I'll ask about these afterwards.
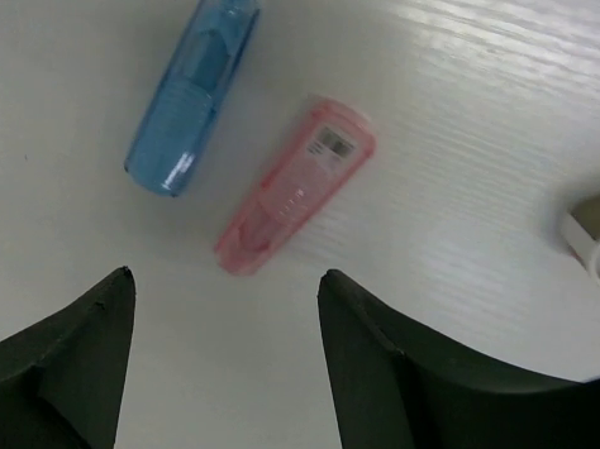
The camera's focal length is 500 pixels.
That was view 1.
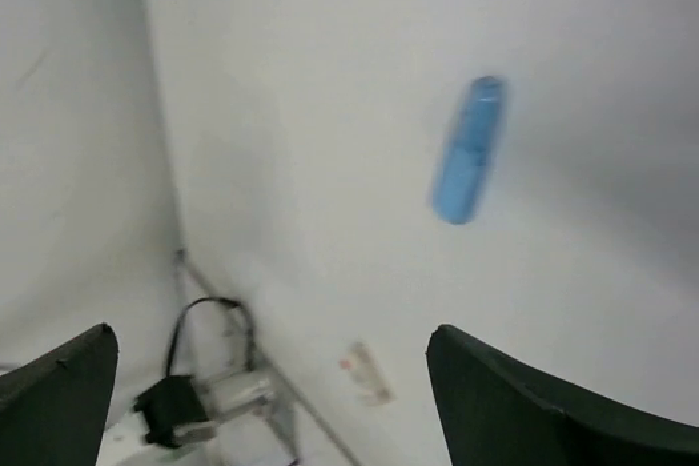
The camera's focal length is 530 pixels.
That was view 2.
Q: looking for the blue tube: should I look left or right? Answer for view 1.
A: left
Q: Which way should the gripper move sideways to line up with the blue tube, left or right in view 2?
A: right
